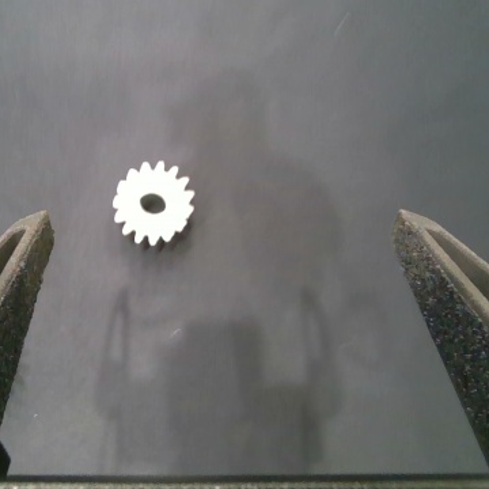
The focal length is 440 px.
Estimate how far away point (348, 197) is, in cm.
26.0
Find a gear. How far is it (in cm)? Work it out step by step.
Position in the image: (152, 205)
Endpoints: (113, 203), (190, 203)
Apparent span = 190 - 113 = 77 px
Real span ≈ 4.2 cm
Distance from the camera = focal length * real span / apparent span = 440 * 4.2 / 77 = 24.0 cm
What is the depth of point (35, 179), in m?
0.266
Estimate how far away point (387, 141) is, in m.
0.266
